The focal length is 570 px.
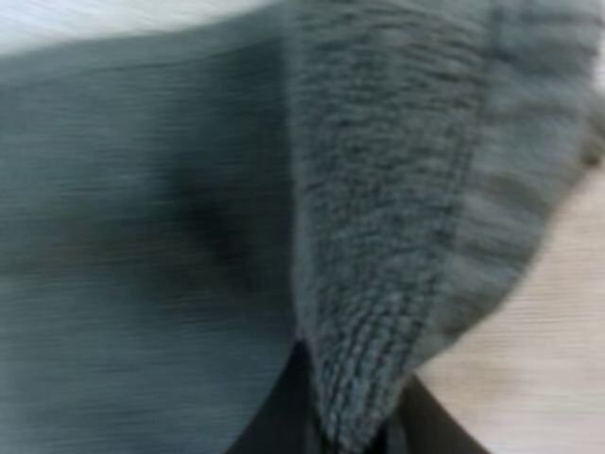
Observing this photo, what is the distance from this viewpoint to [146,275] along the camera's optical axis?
5.63 inches

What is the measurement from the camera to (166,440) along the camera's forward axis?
14.9cm

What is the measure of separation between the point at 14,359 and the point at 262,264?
6.6 cm

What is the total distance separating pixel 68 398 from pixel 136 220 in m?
0.049

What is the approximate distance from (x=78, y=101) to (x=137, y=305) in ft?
0.167

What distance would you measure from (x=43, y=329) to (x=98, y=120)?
0.175 feet

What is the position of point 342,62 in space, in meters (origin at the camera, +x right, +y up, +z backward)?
(0.008, 0.040, -0.134)

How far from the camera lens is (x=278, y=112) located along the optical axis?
138 millimetres

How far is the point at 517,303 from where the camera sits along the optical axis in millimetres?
164

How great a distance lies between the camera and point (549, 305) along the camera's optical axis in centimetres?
18.2

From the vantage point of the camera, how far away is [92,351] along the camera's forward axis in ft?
0.475

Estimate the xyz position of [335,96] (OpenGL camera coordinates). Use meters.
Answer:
(0.006, 0.032, -0.135)

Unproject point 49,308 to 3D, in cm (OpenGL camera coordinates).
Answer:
(-6.4, -1.8, -14.3)

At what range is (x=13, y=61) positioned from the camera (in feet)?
0.440

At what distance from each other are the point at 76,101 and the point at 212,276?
0.052 m

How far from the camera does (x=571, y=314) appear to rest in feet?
0.602

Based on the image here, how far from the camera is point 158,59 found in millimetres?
137

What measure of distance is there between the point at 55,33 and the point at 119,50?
19 mm
